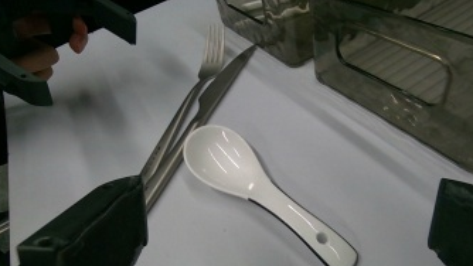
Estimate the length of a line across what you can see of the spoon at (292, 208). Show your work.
Real span: about 13.1 cm
Edges: (188, 136), (356, 252)
Span in the image = sqrt((356 - 188)^2 + (252 - 136)^2) = 204 px
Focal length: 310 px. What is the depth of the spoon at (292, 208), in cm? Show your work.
Distance = focal length * real span / span in the image = 310 * 13.1 / 204 = 19.9 cm
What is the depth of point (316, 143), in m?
0.217
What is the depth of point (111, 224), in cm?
6.9
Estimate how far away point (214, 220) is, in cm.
19.6
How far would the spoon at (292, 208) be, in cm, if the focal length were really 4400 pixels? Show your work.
Distance = focal length * real span / span in the image = 4400 * 13.1 / 204 = 282.5 cm
